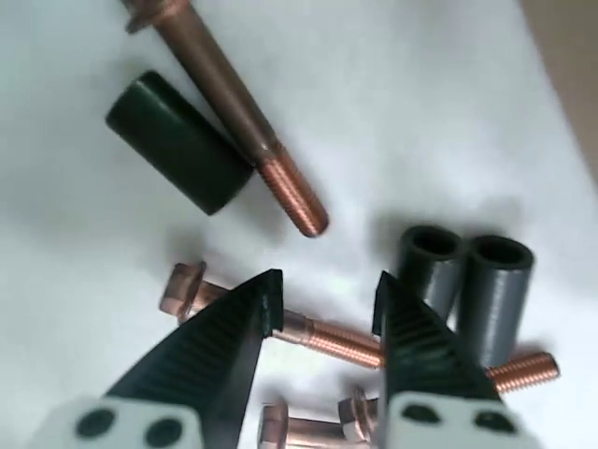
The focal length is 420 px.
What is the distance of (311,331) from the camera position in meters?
0.133

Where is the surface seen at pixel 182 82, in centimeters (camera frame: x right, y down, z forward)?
(-3.2, -3.6, 10.7)

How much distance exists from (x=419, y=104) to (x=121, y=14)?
7.5cm

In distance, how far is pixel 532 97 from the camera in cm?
10.4

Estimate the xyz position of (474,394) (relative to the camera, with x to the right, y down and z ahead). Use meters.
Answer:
(0.032, 0.033, 0.082)

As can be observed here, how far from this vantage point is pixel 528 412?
0.158m

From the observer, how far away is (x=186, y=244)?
13.2 centimetres

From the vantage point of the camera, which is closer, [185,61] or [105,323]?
[185,61]

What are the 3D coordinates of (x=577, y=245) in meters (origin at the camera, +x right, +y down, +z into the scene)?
(0.078, 0.006, 0.123)

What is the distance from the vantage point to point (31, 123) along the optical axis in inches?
4.56

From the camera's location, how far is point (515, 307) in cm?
11.6

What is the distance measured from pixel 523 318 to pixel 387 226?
5.6cm

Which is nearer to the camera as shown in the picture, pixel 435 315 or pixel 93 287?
pixel 435 315

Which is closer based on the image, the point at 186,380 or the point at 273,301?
the point at 186,380

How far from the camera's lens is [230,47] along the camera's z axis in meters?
0.103

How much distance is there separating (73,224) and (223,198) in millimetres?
56

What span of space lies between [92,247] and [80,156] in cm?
3.1

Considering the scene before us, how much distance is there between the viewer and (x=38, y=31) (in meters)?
0.104

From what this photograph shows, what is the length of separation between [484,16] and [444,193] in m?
0.044

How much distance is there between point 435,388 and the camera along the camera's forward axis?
83mm

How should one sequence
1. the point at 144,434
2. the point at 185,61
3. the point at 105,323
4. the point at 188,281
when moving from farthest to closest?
the point at 105,323 → the point at 188,281 → the point at 185,61 → the point at 144,434

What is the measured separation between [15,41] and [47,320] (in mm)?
94

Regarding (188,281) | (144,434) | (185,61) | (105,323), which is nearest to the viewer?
(144,434)
